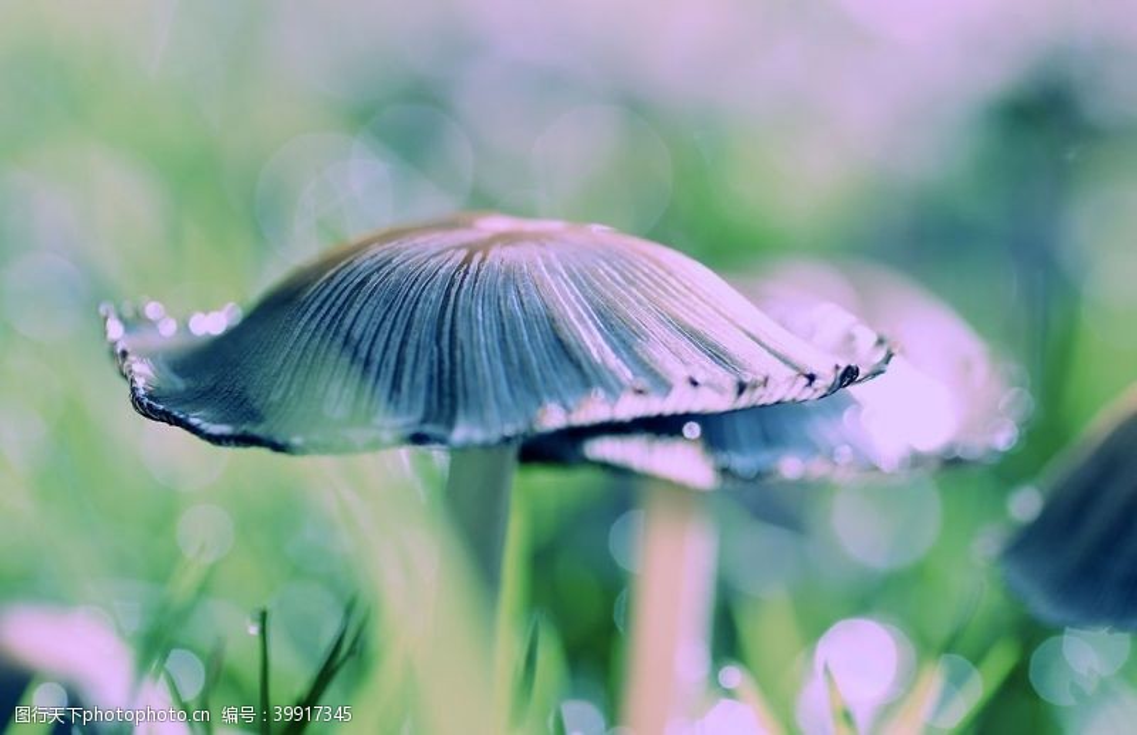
Quick one: depth of the mushroom cap seen at (468, 344), in mm?
Answer:
87
Say the depth of the mushroom stem seen at (492, 546). Give it in mm.
Answer:
100
How far do you reckon the mushroom stem seen at (492, 546) is from the mushroom cap seen at (468, 344), in mm?
Answer:
18
What would the mushroom cap seen at (468, 344) measure tip to tip, in mm?
Answer:
37
The mushroom stem seen at (492, 546): how wide, in mm?
Answer:
3
